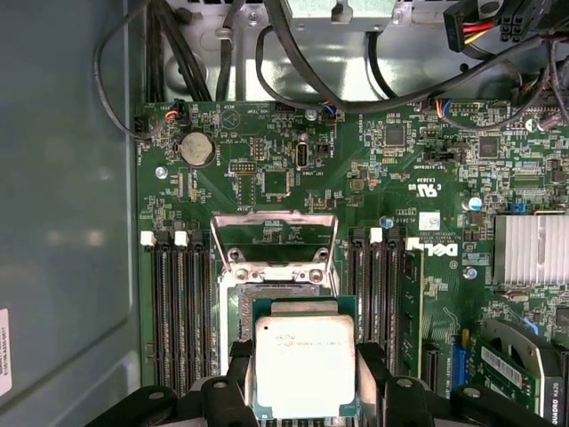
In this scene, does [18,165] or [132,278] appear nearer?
[18,165]

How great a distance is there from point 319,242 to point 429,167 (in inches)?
3.26

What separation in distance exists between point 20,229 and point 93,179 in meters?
0.06

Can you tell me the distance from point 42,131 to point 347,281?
17.7 cm

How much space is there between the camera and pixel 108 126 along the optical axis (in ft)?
0.64

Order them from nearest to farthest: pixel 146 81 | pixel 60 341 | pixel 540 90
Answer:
1. pixel 60 341
2. pixel 540 90
3. pixel 146 81

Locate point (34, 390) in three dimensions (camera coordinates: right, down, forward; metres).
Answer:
(-0.099, 0.068, 0.138)

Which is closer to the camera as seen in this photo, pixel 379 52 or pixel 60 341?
pixel 60 341

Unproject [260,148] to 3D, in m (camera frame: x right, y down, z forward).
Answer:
(-0.015, -0.044, 0.220)

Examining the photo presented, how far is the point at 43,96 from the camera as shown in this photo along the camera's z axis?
144mm

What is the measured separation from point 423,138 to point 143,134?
0.17 m

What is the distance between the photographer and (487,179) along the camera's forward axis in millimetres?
217

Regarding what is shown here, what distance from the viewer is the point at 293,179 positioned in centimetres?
22.1

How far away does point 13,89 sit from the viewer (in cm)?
12.8

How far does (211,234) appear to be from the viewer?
0.728 feet

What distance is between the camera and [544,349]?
156 mm

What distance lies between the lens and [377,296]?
8.65 inches

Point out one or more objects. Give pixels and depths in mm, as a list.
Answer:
- coin battery (197,148): 216 mm
- cpu cover (274,218): 221 mm
